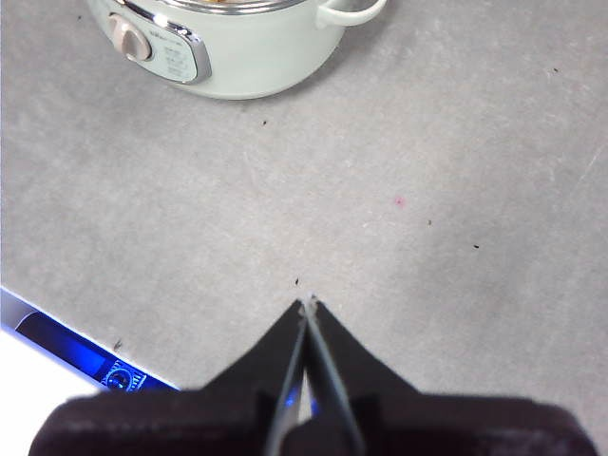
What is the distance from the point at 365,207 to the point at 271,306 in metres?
0.136

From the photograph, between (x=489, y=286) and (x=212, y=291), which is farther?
(x=489, y=286)

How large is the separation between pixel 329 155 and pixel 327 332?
1.148 feet

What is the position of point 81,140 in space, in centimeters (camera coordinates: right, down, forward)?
(-21.8, -8.2, 40.8)

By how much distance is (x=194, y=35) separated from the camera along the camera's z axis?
329 mm

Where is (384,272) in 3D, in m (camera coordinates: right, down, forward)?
(0.071, 0.044, 0.418)

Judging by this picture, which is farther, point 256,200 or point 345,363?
point 256,200

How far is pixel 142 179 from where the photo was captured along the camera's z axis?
16.03 inches

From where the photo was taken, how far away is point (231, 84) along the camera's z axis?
0.388 metres

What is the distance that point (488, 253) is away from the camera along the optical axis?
1.437 feet

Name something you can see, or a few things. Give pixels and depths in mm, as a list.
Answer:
- pot (227, 43): 337 mm

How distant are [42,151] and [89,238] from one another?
0.316 ft

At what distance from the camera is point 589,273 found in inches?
17.63

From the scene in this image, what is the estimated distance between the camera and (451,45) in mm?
494

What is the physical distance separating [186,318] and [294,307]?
0.950 ft

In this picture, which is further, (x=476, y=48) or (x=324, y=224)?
(x=476, y=48)

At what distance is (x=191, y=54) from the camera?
0.342m

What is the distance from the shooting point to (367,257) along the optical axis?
1.376 ft
